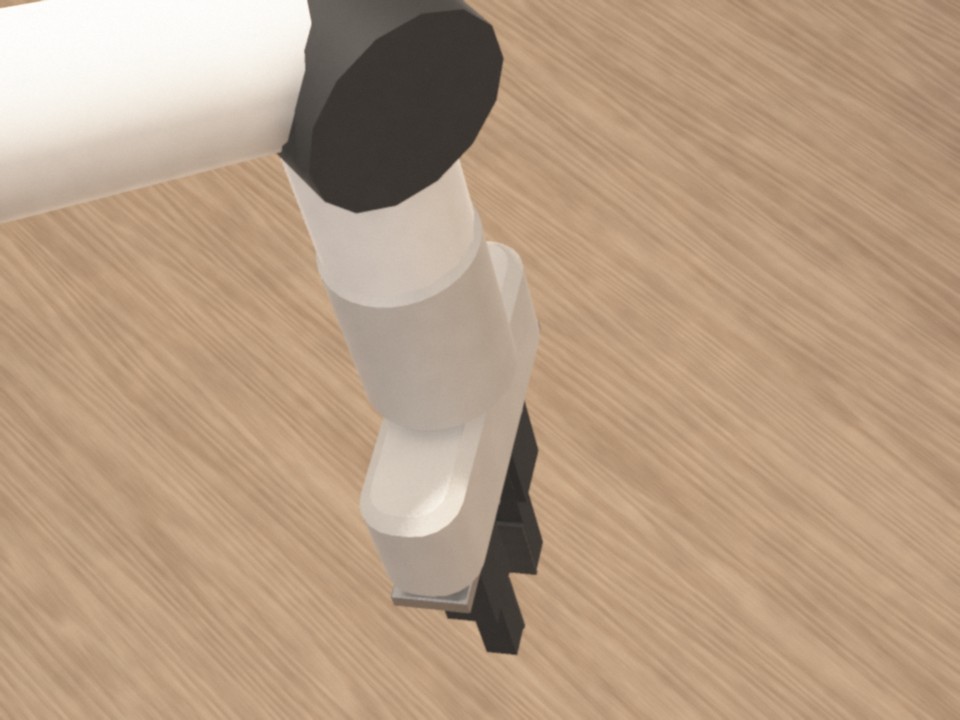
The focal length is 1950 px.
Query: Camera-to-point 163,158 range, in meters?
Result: 0.42
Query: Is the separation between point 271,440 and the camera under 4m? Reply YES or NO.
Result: YES.
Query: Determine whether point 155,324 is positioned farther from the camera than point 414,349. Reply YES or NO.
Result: YES.
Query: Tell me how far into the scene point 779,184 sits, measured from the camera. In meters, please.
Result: 2.15
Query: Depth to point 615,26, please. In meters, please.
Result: 2.31
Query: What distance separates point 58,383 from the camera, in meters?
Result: 2.02
